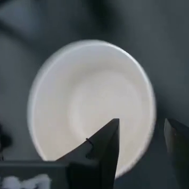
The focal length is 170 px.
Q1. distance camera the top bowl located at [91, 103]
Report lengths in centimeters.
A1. about 30.1 cm

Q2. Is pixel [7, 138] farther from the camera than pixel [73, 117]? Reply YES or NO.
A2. YES

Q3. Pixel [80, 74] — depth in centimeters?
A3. about 28.3 cm

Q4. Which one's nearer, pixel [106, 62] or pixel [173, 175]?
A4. pixel [106, 62]

